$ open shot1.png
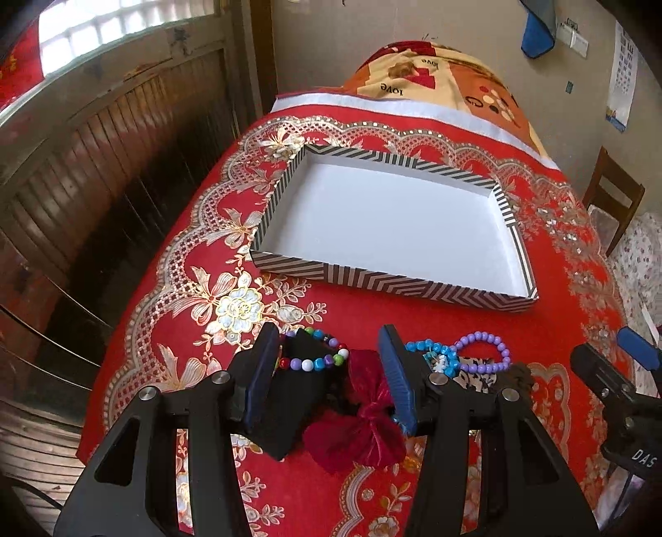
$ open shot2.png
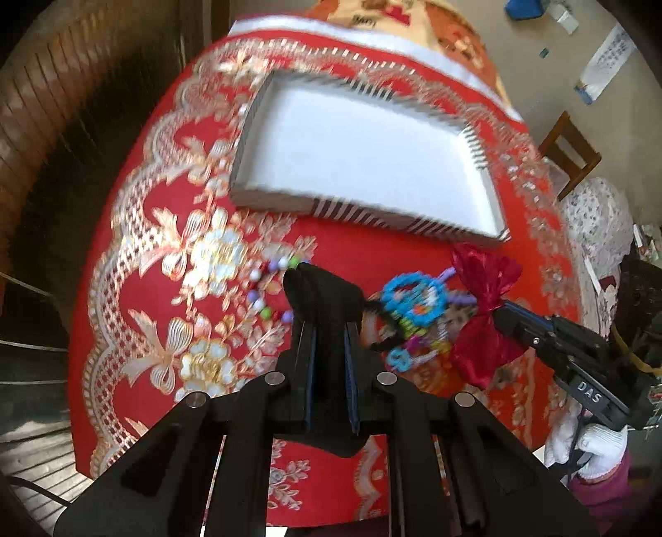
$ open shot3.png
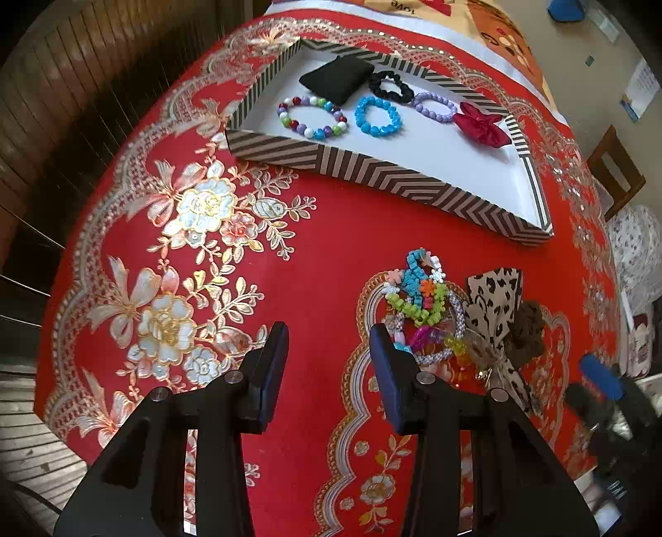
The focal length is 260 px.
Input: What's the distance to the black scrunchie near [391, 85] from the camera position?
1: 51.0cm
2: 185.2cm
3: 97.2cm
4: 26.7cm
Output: 4
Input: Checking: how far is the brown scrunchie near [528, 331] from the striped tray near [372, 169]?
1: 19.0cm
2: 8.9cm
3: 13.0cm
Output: 1
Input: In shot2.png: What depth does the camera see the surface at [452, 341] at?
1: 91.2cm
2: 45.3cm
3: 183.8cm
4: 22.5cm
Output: 4
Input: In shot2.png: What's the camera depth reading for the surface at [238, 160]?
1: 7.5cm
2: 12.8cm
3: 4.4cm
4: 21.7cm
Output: 4
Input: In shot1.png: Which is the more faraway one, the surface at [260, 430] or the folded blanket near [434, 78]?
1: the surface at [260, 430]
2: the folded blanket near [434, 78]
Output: 2
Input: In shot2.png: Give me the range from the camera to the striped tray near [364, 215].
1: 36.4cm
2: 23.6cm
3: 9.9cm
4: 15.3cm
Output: 2
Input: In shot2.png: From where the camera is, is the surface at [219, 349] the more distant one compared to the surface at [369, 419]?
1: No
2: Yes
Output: 2
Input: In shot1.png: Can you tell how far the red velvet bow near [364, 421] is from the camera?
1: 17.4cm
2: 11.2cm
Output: 1
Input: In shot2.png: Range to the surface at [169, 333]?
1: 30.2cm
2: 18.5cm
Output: 2
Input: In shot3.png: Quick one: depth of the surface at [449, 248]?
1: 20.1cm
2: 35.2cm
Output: 1
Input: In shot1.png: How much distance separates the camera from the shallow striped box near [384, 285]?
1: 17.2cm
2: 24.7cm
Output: 2
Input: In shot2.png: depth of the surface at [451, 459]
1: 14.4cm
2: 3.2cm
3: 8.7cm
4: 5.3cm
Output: 4
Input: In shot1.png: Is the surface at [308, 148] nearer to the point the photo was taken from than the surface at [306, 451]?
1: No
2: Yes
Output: 1
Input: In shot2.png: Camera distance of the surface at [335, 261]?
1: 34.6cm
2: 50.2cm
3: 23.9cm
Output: 3
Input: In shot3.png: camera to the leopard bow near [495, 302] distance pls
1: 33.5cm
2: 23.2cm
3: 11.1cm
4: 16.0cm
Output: 4
